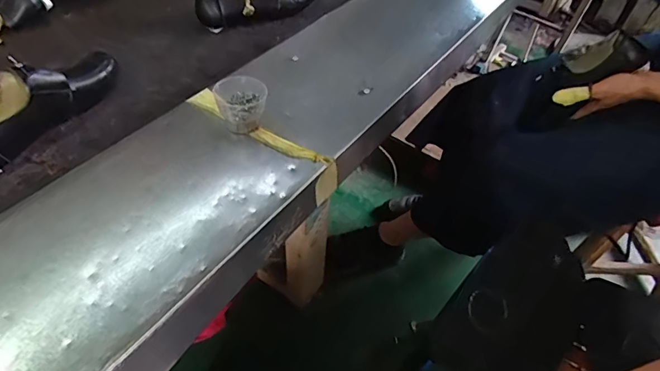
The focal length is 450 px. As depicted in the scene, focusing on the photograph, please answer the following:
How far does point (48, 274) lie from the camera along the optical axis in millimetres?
423

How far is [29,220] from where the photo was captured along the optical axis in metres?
0.460

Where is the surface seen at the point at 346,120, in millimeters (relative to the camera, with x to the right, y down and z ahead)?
(27, -105, 729)

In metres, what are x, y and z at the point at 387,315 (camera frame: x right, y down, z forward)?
(0.155, 0.353, 1.212)

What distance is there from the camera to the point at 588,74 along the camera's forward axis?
0.823 meters

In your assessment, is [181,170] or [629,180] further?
[629,180]

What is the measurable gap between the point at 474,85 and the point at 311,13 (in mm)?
370

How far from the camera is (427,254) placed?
1.247 meters

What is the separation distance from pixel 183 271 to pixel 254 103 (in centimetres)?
22.9

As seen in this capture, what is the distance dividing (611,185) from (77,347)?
3.223 ft

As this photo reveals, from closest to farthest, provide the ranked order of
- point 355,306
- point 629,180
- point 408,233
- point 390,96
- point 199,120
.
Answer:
point 199,120 < point 390,96 < point 629,180 < point 408,233 < point 355,306

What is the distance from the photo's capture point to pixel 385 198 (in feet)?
4.719

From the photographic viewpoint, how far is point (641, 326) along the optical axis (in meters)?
0.629

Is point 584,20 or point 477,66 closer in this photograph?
point 477,66

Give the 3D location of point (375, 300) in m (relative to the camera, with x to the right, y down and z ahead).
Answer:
(0.124, 0.313, 1.223)

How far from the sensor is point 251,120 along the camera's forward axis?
21.98 inches

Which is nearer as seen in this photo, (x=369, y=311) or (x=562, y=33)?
(x=369, y=311)

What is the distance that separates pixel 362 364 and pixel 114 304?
0.867m

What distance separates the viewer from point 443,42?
2.458ft

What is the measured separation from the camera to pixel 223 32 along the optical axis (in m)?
0.811

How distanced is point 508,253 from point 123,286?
0.563 m

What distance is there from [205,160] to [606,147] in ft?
2.493

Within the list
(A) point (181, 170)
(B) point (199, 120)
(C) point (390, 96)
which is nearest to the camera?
(A) point (181, 170)
